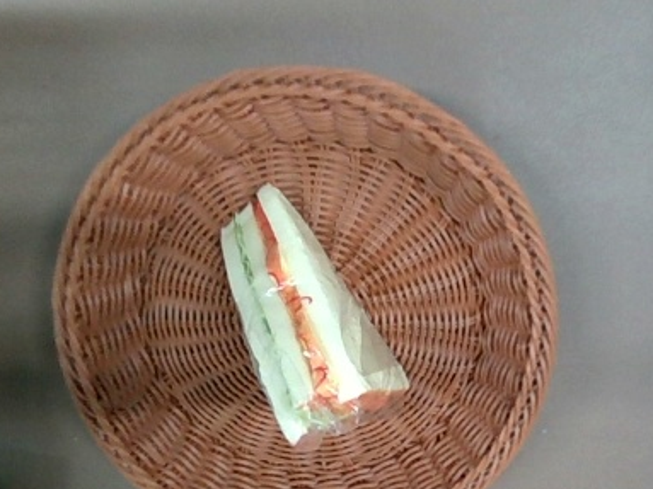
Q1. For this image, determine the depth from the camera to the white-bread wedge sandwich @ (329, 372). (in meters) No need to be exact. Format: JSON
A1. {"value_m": 0.32}

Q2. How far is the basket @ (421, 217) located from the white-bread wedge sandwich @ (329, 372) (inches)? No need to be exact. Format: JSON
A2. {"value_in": 5}

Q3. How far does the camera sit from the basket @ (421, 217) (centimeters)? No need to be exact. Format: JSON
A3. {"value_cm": 40}

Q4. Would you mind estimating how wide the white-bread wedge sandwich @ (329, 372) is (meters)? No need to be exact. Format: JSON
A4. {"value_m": 0.06}

